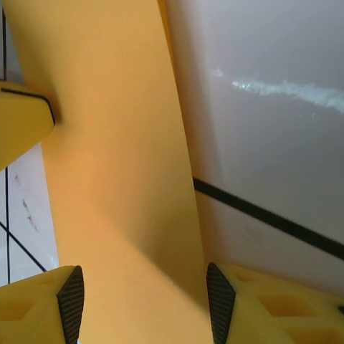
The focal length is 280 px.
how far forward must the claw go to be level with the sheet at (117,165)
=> 36 mm.
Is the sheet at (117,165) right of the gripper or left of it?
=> Left.
